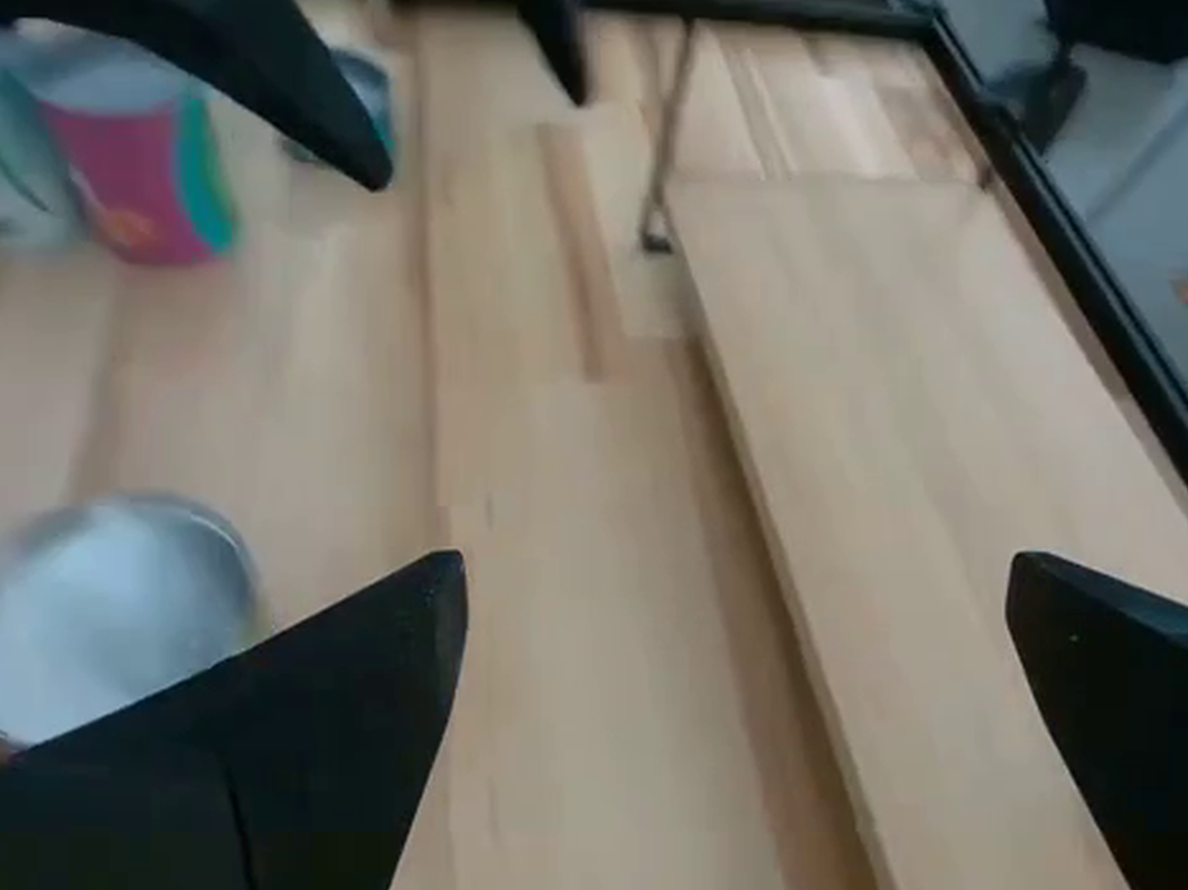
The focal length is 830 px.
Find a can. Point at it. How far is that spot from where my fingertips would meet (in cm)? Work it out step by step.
Where the fingertips would meet: at (753, 582), depth ≈ 10.9 cm
Can: at (123, 102), depth ≈ 32.7 cm
Forward = object depth − fingertip depth = 32.7 − 10.9 = 21.8 cm
Right of the fingertips ≈ -23.0 cm
Down from the fingertips ≈ -15.4 cm
Distance = √(forward² + right² + down²) = √(21.8² + (-23.0)² + (-15.4)²) = 35.2 cm
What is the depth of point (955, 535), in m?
0.34
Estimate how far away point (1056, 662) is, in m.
0.10
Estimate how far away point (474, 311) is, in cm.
41.2
